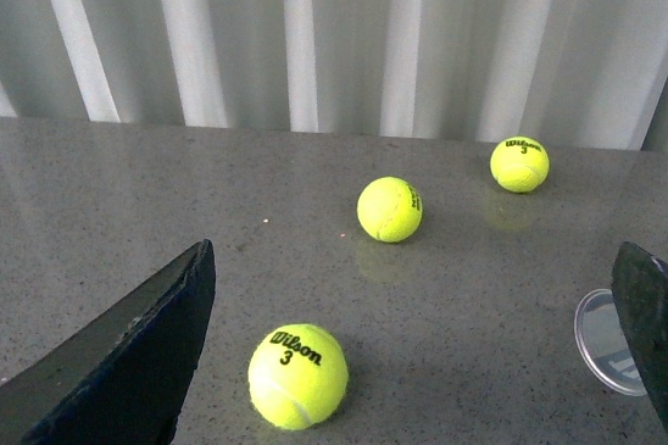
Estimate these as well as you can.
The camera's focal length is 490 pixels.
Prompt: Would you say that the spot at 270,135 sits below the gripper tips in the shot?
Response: Nope.

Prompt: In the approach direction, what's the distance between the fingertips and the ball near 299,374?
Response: Something like 121 millimeters.

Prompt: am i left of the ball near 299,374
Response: Nope.

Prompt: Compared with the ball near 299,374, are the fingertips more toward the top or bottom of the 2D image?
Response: The fingertips are nearer the top of the 2D image than the ball near 299,374.

